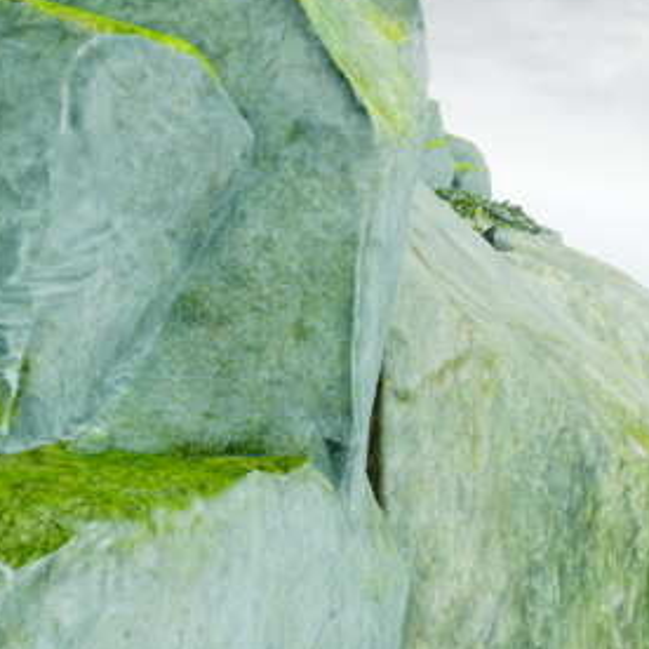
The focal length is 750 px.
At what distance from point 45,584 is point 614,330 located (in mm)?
12917

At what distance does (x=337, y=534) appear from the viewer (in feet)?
8.95

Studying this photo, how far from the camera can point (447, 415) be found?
373 centimetres

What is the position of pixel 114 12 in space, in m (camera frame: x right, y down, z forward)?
(-0.76, -1.14, 2.66)

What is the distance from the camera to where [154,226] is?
230 cm

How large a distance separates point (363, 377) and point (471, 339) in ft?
3.67

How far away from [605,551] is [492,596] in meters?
0.61

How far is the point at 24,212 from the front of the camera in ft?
6.18

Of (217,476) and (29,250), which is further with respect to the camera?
(217,476)

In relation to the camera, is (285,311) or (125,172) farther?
(285,311)

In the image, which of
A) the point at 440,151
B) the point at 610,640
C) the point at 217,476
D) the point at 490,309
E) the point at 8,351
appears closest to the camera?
the point at 8,351

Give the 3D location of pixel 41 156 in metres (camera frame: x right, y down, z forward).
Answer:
(-0.70, -0.43, 1.87)

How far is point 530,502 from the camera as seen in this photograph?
373cm

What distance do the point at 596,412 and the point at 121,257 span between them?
2.89 m

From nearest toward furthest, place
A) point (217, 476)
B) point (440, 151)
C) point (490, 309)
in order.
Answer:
1. point (217, 476)
2. point (490, 309)
3. point (440, 151)

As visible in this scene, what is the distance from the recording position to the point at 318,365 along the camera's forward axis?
2.73m

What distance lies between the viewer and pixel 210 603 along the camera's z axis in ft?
6.25

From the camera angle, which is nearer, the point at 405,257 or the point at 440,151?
the point at 405,257

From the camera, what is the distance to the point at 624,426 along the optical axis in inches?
166

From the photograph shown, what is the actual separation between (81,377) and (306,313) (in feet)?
2.89

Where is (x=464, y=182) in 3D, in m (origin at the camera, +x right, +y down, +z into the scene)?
(4.39, -4.51, 22.80)

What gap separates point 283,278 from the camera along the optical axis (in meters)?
2.74

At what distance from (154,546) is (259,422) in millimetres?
951
